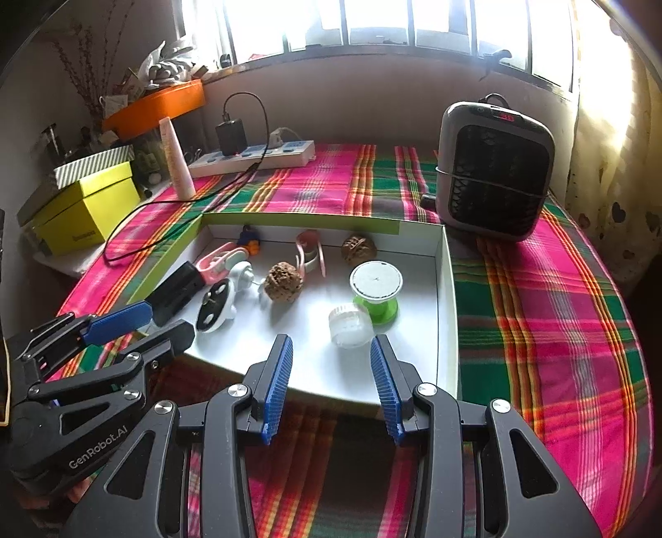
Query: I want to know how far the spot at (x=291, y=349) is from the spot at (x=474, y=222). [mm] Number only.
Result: 208
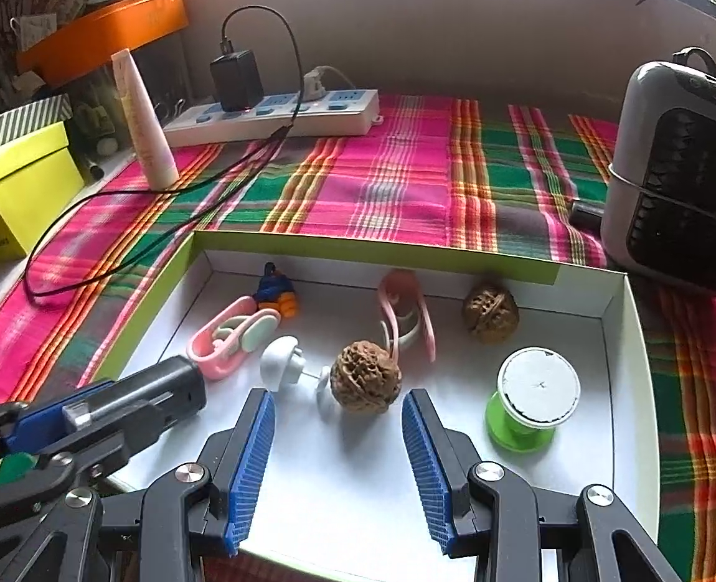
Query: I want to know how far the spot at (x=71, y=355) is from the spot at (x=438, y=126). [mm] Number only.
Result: 377
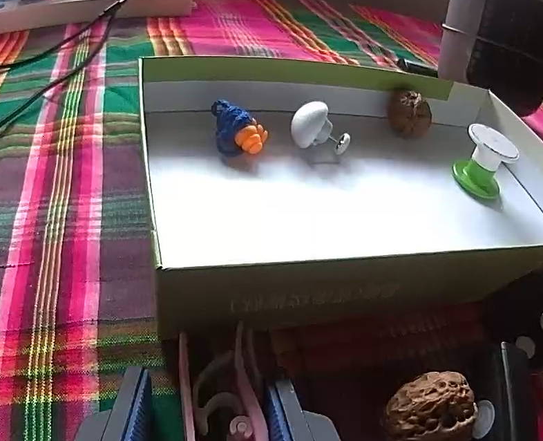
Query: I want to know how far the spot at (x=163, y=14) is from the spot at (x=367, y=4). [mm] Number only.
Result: 367
